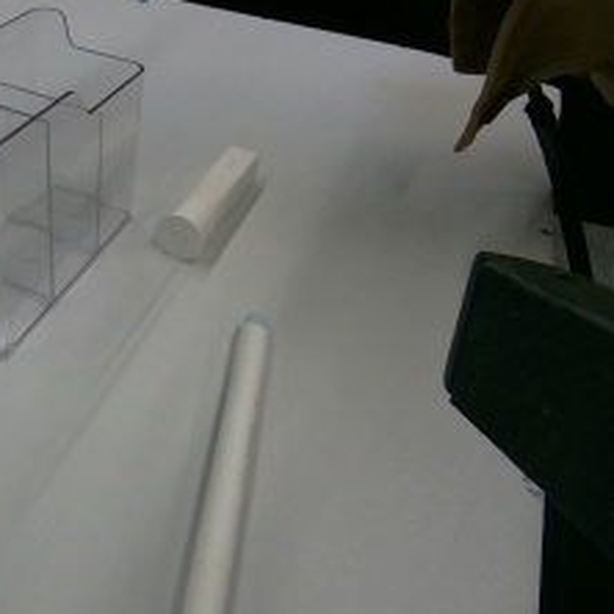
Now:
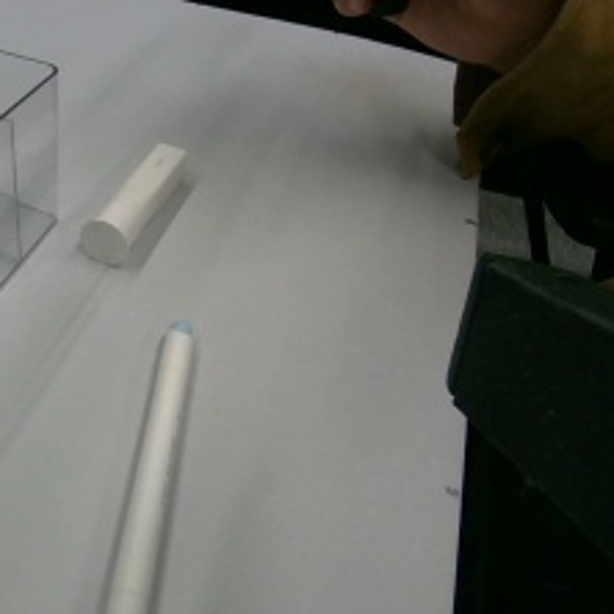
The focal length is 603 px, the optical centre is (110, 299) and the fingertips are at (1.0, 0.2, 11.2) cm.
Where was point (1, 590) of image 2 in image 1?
[81, 560]
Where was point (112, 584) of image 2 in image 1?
[193, 559]
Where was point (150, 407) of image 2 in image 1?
[228, 393]
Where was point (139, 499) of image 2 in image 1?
[219, 477]
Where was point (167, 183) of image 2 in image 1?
[238, 184]
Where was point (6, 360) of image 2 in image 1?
[83, 346]
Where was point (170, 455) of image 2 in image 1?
[248, 439]
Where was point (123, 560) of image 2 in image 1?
[204, 534]
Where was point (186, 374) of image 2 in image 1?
[262, 364]
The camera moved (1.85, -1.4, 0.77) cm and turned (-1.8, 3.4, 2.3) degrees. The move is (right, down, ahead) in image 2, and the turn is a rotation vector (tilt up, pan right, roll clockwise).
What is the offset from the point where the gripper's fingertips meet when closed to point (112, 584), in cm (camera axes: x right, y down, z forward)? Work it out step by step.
Match in image 1: (193, 559)
Lens distortion: small
With the camera's turn undone = (193, 559) rotated by (1.8, -3.4, -2.3) degrees = (166, 532)
Parallax in x = 166 − 112 = 54 px
Pixels from centre = 166 − 110 = 56 px
Depth = (focal length × move right − pixels from centre × move ahead) ÷ parallax = (603 × 1.85 − 56 × 0.77) ÷ 54 = (1115.55 − 43.12) ÷ 54 = 1072.43 ÷ 54 = 19.9 cm
Right of the camera = (x − centre x) × depth ÷ focal length = (112 − 110) × 19.9 ÷ 603 = 0.1 cm
Down from the camera = (y − centre y) × depth ÷ focal length = (584 − 299) × 19.9 ÷ 603 = 9.4 cm
From the fingertips = (right, down, depth) − fingertips = (0.1, 9.4, 19.9) − (1.0, 0.2, 11.2) = (-0.9, 9.2, 8.7) cm
Would closing now pinch that exact spot? no
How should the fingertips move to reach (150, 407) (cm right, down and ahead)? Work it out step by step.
Match in image 1: (228, 393)
Lens distortion: small
With the camera's turn undone = (228, 393) rotated by (1.8, -3.4, -2.3) degrees = (194, 369)
Parallax in x = 194 − 150 = 44 px
Pixels from centre = 194 − 110 = 84 px
Depth = (focal length × move right − pixels from centre × move ahead) ÷ parallax = (603 × 1.85 − 84 × 0.77) ÷ 44 = (1115.55 − 64.68) ÷ 44 = 1050.87 ÷ 44 = 23.9 cm
Right of the camera = (x − centre x) × depth ÷ focal length = (150 − 110) × 23.9 ÷ 603 = 1.6 cm
Down from the camera = (y − centre y) × depth ÷ focal length = (407 − 299) × 23.9 ÷ 603 = 4.3 cm
From the fingertips = (right, down, depth) − fingertips = (1.6, 4.3, 23.9) − (1.0, 0.2, 11.2) = (0.6, 4.1, 12.7) cm
Would closing now pinch that exact spot? no
